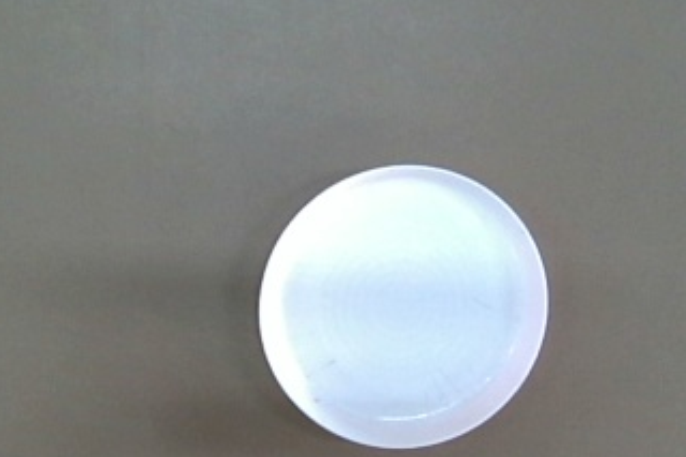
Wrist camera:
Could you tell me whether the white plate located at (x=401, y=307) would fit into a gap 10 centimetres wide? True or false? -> False.
